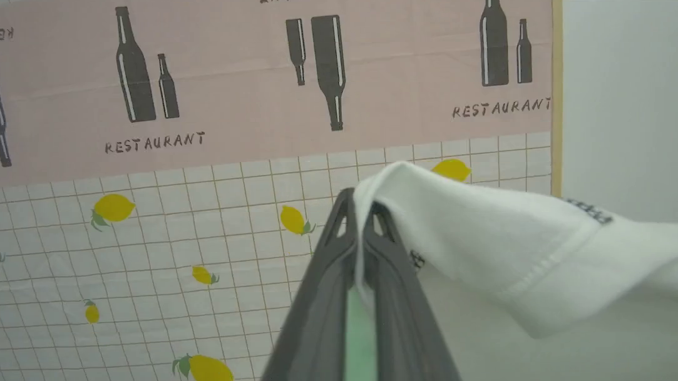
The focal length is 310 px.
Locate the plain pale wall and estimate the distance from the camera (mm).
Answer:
(650, 99), 674 mm

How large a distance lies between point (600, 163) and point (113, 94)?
3.379 feet

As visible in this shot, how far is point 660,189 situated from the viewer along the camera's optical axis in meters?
0.720

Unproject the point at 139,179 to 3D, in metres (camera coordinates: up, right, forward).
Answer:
(0.020, -0.350, 0.545)

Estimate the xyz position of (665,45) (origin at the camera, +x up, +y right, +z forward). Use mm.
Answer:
(338, 762, 647)

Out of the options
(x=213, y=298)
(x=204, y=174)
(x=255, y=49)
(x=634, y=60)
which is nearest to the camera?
(x=255, y=49)

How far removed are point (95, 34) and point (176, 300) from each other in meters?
0.486

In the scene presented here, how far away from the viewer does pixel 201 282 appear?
23.24 inches

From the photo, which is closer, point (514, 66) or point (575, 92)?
point (514, 66)

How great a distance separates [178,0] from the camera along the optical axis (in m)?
0.479

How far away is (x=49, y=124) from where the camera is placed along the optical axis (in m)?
0.522

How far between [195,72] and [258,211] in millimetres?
256

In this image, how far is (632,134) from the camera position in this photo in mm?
692

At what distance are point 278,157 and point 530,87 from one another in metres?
0.448

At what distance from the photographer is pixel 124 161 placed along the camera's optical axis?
0.538 m

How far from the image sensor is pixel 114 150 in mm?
533

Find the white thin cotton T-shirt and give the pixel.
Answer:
[500,244]

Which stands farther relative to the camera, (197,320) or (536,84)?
(197,320)

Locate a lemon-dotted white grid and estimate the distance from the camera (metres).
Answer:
[231,221], 0.562 metres

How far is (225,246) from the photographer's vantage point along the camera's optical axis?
57.3 cm
